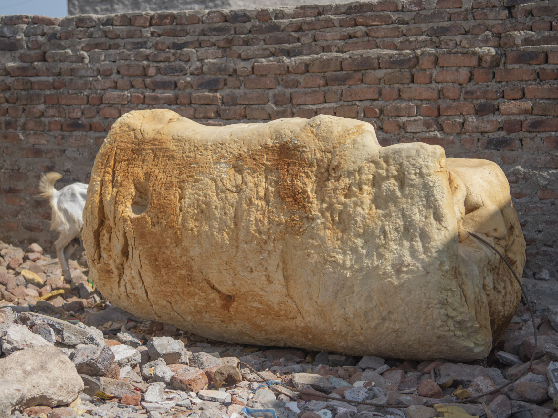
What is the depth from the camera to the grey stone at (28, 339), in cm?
238.5
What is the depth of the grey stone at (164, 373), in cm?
230.5
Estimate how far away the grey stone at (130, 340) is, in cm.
271.1
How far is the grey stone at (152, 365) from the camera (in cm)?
241.2
